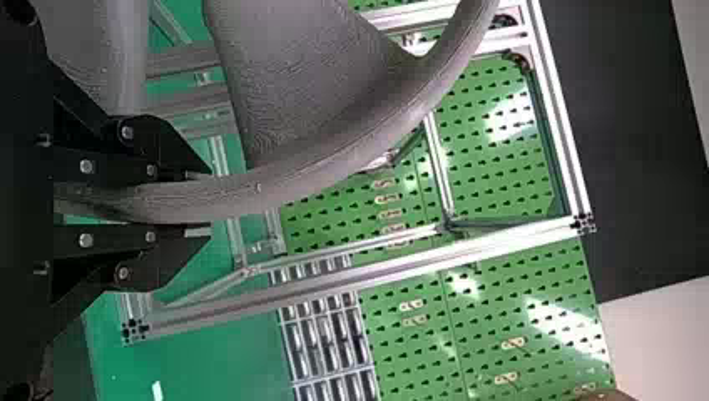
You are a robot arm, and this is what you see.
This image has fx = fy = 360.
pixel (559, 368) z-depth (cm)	117.9
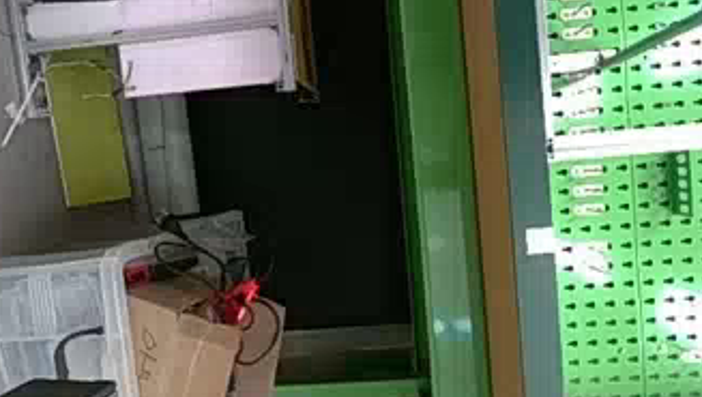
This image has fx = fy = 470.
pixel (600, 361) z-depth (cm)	120.5
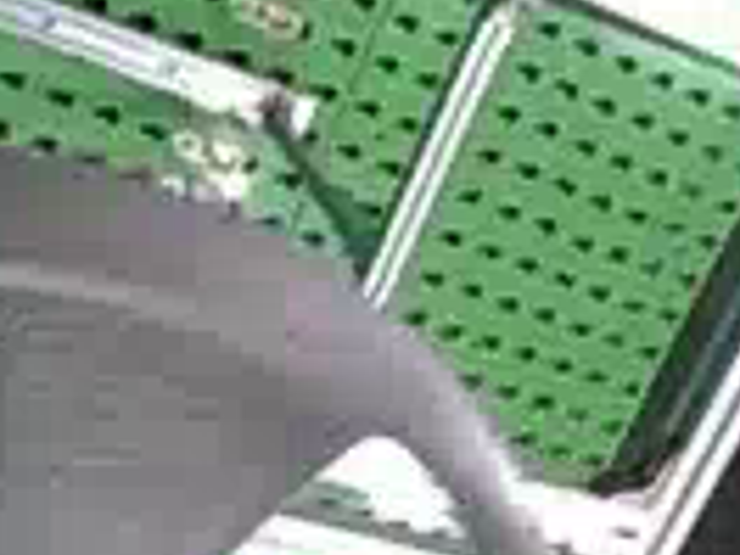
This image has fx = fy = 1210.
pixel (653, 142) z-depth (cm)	136.9
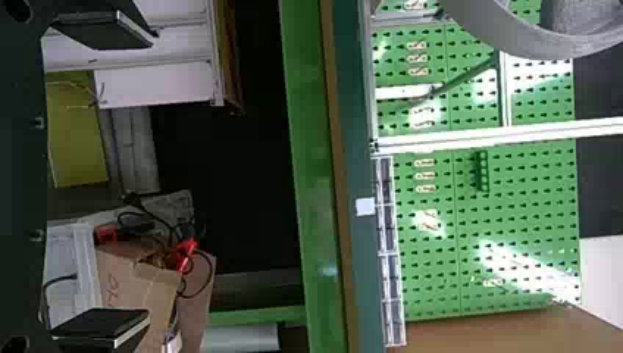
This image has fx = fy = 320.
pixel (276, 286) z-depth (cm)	131.8
